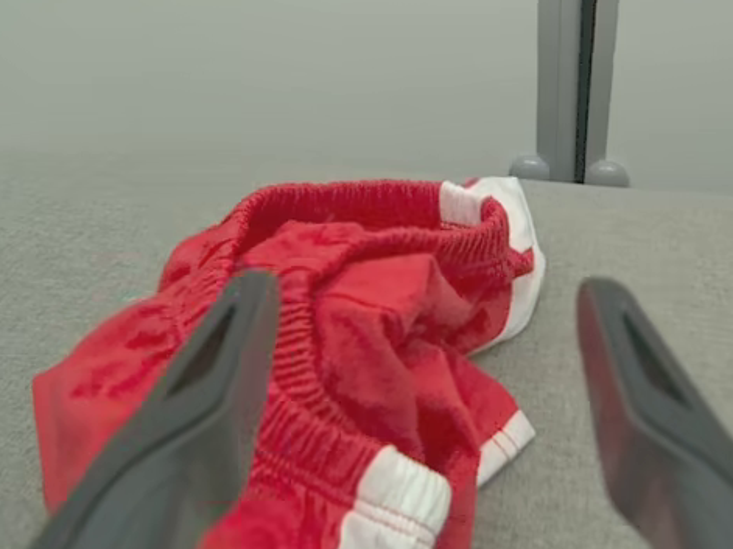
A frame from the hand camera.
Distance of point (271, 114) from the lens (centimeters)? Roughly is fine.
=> 78 cm
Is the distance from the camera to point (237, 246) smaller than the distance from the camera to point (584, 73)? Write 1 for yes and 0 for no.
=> 1
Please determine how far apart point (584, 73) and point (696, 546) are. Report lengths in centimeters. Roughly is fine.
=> 64 cm
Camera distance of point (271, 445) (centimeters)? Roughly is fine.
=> 18 cm
